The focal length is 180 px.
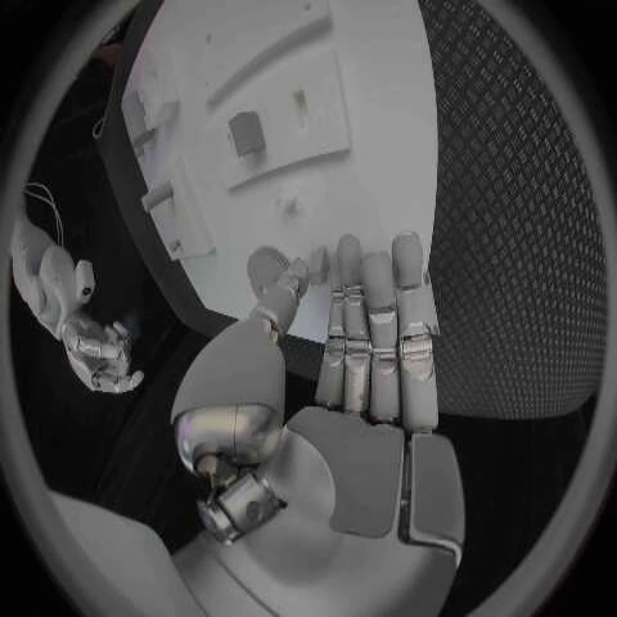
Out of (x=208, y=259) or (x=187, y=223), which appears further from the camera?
(x=208, y=259)

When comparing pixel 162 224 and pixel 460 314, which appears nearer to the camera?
pixel 460 314

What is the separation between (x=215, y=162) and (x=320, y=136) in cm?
10.5

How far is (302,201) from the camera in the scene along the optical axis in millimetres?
125

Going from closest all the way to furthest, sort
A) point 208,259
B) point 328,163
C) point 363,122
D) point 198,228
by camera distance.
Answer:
1. point 363,122
2. point 328,163
3. point 198,228
4. point 208,259

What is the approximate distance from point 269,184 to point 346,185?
6.2 centimetres

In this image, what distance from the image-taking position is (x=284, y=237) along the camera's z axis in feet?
0.499

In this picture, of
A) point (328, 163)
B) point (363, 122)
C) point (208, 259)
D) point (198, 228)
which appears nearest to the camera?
point (363, 122)

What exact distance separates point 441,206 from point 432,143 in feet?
0.107

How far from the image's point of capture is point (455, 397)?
0.578 feet

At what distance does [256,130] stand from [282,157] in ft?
0.077

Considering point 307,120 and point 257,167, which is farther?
point 257,167

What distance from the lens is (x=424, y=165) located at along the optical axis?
0.078m

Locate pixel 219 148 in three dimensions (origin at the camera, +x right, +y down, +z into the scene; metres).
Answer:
(-0.079, -0.110, 0.115)

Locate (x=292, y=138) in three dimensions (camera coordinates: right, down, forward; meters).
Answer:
(-0.012, -0.086, 0.091)

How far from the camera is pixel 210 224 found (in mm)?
181

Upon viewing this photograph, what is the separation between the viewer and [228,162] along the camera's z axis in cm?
11.9

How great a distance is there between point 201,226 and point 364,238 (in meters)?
0.184

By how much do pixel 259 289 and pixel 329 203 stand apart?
0.103 m

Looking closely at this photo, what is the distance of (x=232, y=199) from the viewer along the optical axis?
0.487 ft

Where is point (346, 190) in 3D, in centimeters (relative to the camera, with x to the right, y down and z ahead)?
(2.4, -6.4, 10.8)

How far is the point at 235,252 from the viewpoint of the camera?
19.3 cm

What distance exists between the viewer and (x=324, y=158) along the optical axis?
0.330 feet
